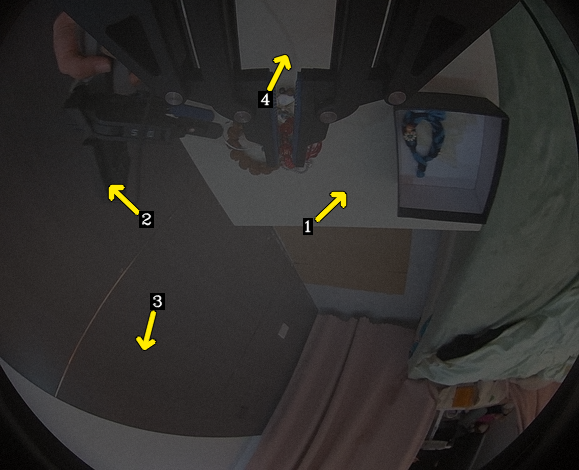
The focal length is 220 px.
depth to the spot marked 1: 29 centimeters
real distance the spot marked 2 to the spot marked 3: 65 centimeters
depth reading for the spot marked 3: 54 centimeters
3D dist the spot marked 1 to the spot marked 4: 19 centimeters
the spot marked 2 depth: 18 centimeters
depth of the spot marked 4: 19 centimeters
